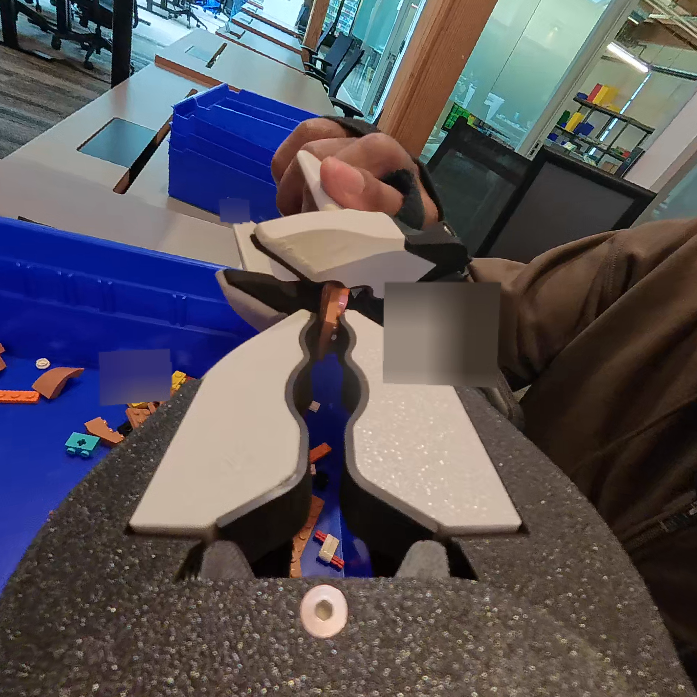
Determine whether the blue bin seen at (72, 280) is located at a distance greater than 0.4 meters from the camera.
No

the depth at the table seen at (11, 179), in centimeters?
~46.0 centimeters

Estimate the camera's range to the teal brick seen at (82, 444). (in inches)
~9.3 inches

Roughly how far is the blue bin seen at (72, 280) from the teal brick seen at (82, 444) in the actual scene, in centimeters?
~10.5 centimeters

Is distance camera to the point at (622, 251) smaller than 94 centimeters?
Yes

